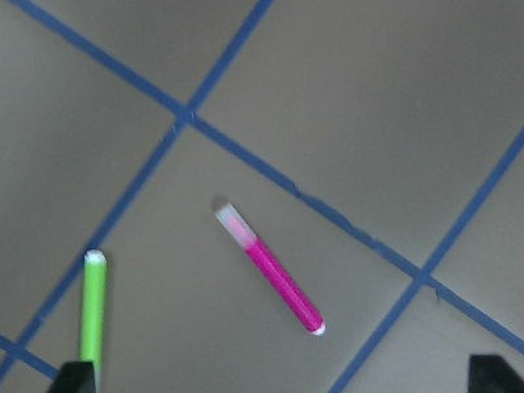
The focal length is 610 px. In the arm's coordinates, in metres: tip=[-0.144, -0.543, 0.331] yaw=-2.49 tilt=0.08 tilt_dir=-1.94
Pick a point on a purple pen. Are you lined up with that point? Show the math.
Purple pen: at (228, 216)
Where the gripper would land: (222, 195)
Gap right in the image ≈ 0.004 m
Gap up in the image ≈ -0.016 m
Image right, in the arm's axes = (cos(yaw), sin(yaw)) = (cos(-2.49), sin(-2.49)) = (-0.795, -0.606)
Image up, in the arm's axes = (-sin(yaw), cos(yaw)) = (0.606, -0.795)
Move = gap right × image right + gap up × image up = 0.004 × (-0.795, -0.606) + (-0.016) × (0.606, -0.795) = (-0.013, 0.010) m
Goal = tip + move = (-0.144, -0.543) + (-0.013, 0.010) = (-0.157, -0.533) m
Distance to move = √((-0.013)² + 0.010²) = 0.016 m
Lined up (within 0.02 m)? 0.016 < 0.02, so yes
